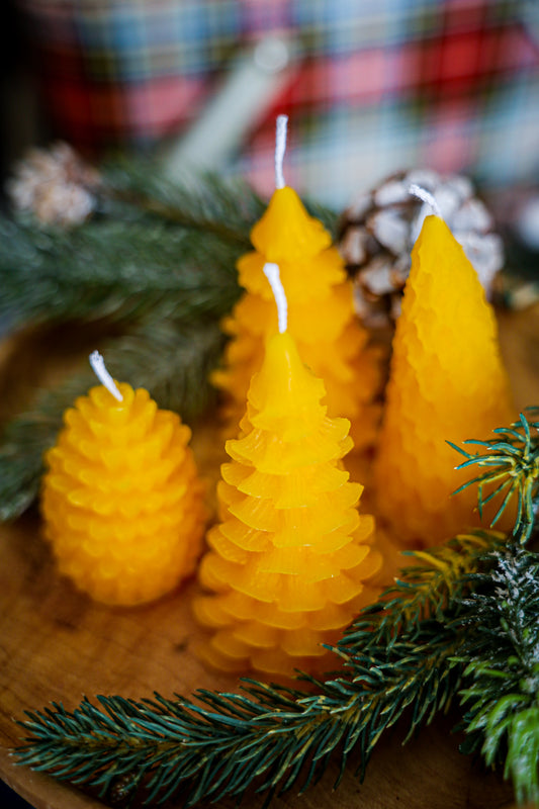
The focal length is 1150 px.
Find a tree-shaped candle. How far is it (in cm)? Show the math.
Location: (285, 525)
Endpoints: (276, 267), (276, 673)
Size in pixels = 673 − 267 = 406 px
True size ≈ 10.2 cm
Distance = focal length × true size ÷ size in pixels = 1150 × 10.2 ÷ 406 = 28.9 cm
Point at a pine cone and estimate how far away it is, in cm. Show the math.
Location: (397, 234)
Endpoints: (349, 272), (480, 201)
Size in pixels = √((480 − 349)² + (272 − 201)²) = 149 px
True size ≈ 4.5 cm
Distance = focal length × true size ÷ size in pixels = 1150 × 4.5 ÷ 149 = 34.7 cm
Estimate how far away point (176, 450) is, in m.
0.310
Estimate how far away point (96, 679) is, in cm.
30.4
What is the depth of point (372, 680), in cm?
27.1
